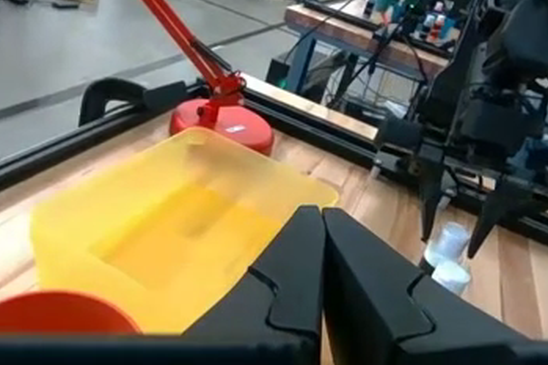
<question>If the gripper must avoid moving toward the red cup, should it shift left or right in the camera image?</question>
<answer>right</answer>
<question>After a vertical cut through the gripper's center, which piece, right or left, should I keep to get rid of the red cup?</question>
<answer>right</answer>
